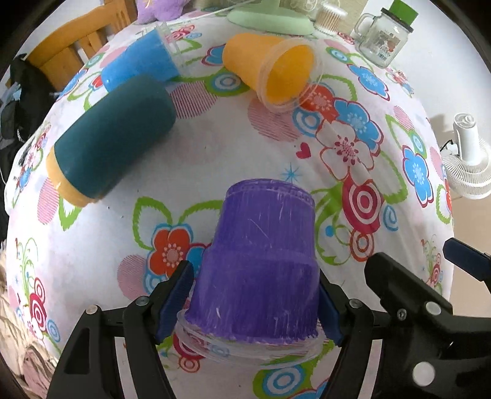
[request] Check whether the purple cup at (256, 290) measures more than 10 cm from side to side. (yes/no)
[reply] No.
[request] Which is nearer to us in this shot, the purple cup at (256, 290) or the orange plastic cup at (282, 68)? Tell me briefly.
[reply] the purple cup
